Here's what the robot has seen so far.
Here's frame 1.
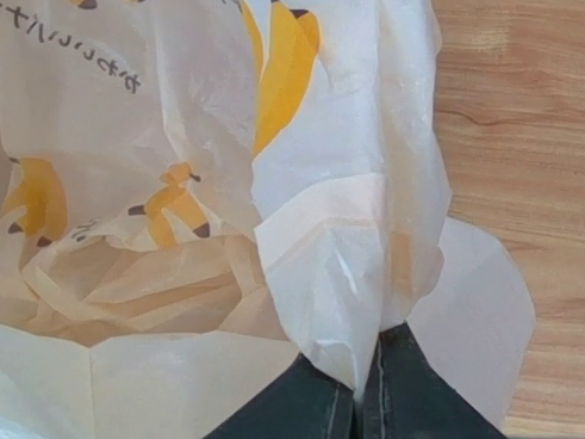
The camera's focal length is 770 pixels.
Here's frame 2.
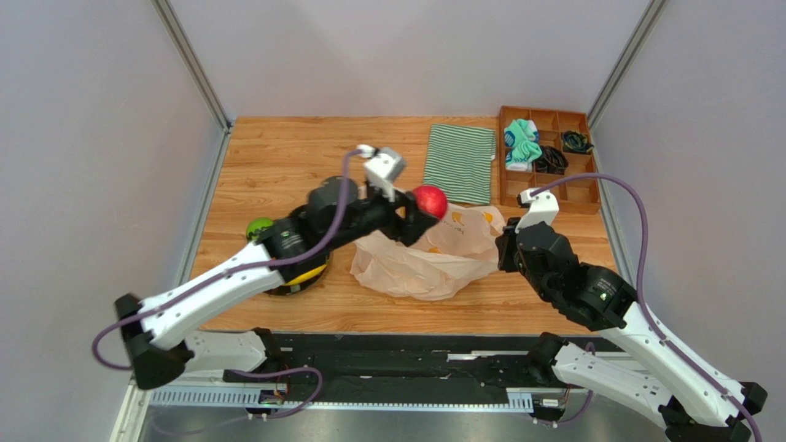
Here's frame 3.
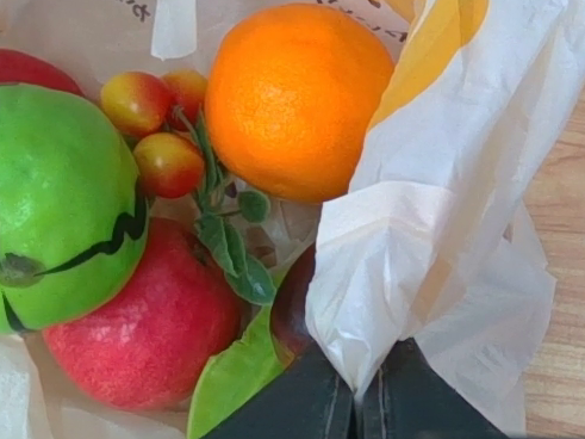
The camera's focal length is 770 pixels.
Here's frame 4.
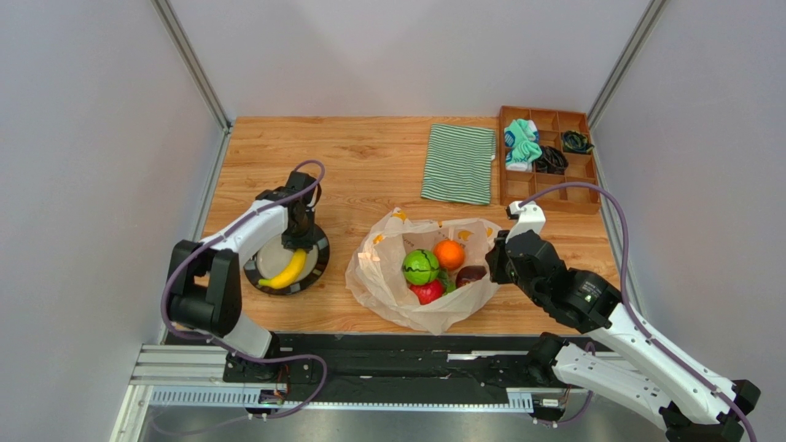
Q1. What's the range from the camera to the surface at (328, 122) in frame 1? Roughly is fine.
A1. 0.13 metres

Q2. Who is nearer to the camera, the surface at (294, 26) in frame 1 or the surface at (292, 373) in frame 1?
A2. The surface at (292, 373) in frame 1

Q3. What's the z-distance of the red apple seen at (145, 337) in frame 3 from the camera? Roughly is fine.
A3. 0.29 metres

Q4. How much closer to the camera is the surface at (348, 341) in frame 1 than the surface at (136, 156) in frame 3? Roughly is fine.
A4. 0.18 metres

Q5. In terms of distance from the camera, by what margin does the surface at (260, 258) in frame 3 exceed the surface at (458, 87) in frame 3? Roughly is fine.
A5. 0.19 metres

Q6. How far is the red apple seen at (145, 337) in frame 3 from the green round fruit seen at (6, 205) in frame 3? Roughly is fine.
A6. 0.09 metres

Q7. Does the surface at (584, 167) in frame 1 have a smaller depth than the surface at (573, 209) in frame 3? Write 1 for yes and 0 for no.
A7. 0

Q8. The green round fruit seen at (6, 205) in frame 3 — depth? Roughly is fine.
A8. 0.22 metres

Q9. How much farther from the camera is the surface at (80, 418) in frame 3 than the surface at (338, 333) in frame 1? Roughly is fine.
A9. 0.20 metres

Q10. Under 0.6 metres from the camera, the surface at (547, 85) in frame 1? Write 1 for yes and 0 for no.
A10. 1

